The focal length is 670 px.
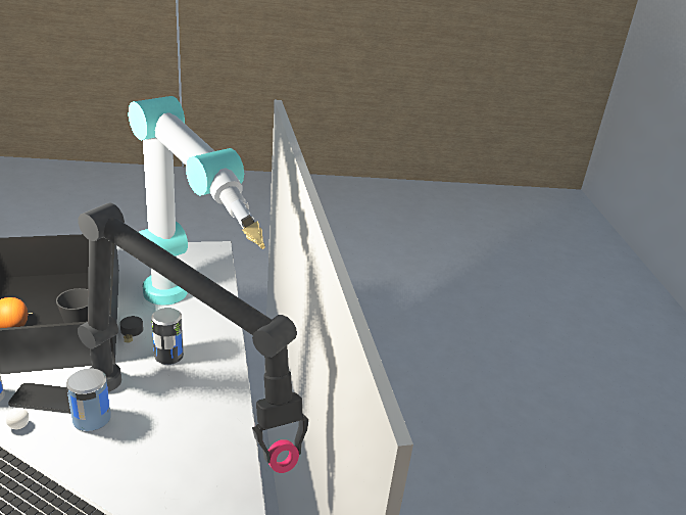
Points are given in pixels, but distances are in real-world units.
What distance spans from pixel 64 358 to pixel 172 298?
0.321 m

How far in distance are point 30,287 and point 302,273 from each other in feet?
2.570

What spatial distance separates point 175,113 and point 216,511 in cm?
85.9

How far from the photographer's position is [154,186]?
160.2 cm

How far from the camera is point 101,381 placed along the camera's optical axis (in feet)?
4.408

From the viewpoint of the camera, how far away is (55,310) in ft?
5.575

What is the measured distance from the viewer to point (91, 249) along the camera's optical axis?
1.275 m

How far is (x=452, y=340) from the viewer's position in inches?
113.70

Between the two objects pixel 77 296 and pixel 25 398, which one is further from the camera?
pixel 77 296

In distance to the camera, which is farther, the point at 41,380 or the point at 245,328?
the point at 41,380

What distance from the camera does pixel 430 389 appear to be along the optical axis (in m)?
2.606

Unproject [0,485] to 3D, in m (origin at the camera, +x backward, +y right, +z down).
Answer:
(-1.227, -0.618, 0.412)

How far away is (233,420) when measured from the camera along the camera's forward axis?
4.698 feet

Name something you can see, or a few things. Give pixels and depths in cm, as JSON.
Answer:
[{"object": "can", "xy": [167, 335], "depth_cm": 151.6}, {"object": "cap", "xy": [132, 325], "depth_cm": 163.9}, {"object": "ball", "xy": [17, 418], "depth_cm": 134.2}]

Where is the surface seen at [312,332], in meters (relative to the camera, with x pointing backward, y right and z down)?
(-1.376, -0.062, 0.155)

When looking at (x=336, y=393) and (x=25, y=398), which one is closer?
(x=336, y=393)

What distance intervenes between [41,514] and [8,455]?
0.545ft

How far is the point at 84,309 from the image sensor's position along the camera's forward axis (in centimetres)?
159.6
